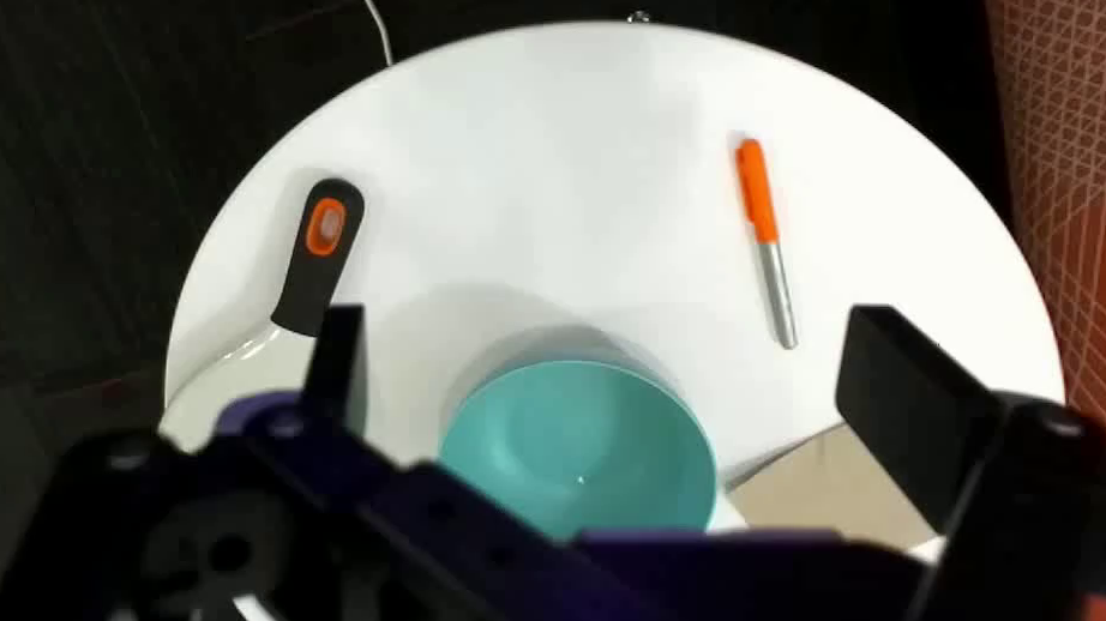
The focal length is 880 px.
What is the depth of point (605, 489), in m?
0.628
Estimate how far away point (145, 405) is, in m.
1.500
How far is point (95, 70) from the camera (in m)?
1.324
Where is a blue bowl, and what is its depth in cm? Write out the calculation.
Position in the image: (575, 440)
Edge pixels: (441, 459), (706, 439)
Apparent size = √((706 − 441)² + (459 − 439)²) = 266 px
True size ≈ 17.9 cm
Distance from the camera = focal length × true size ÷ apparent size = 880 × 17.9 ÷ 266 = 59.2 cm
